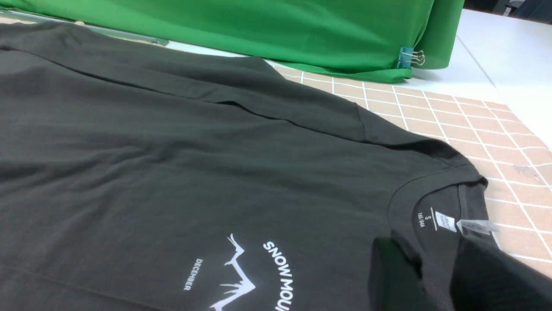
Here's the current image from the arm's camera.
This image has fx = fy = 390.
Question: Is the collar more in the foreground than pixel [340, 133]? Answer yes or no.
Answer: Yes

